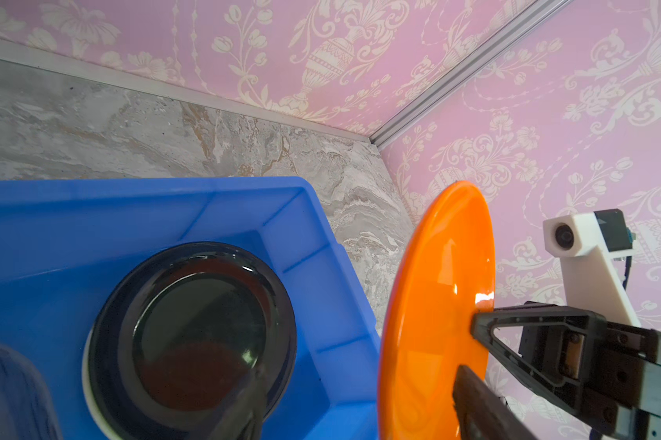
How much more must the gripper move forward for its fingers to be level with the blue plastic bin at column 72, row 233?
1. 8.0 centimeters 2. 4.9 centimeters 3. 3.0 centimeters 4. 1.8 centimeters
1
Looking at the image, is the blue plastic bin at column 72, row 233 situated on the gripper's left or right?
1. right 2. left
2
